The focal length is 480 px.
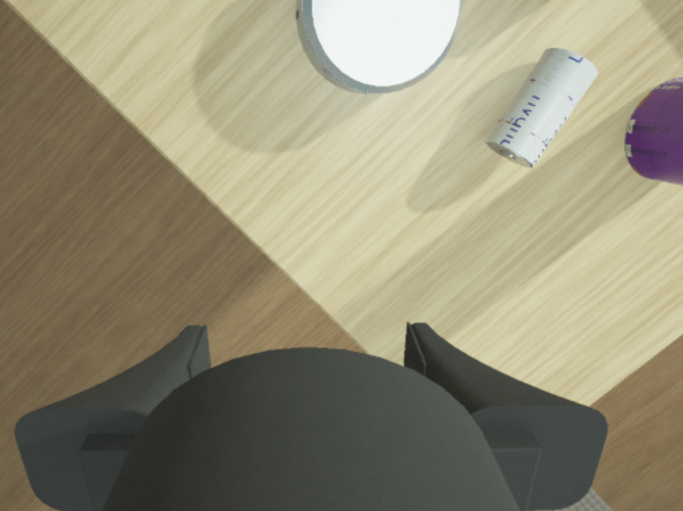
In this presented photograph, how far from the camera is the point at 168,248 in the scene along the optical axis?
1.129 m

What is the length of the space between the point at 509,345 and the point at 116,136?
0.957 m

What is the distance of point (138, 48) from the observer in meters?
0.262

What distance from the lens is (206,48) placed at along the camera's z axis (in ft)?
0.888

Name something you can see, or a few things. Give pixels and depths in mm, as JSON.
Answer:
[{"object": "can", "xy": [380, 3], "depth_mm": 252}, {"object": "battery", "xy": [541, 106], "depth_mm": 293}]

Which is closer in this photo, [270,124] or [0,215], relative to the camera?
[270,124]

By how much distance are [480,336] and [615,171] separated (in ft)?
0.479

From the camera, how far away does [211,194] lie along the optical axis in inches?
11.63

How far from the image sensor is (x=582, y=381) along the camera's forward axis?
0.408 m

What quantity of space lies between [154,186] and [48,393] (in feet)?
2.023

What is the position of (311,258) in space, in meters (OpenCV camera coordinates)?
(-0.021, 0.002, 0.323)

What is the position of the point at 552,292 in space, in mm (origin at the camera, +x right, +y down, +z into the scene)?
(155, 28, 374)

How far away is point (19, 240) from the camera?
1.046 m

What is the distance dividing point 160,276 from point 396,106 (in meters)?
0.976

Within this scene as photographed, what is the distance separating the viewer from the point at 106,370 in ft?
3.897

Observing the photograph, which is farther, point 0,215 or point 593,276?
point 0,215

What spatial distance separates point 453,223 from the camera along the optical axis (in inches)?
13.33
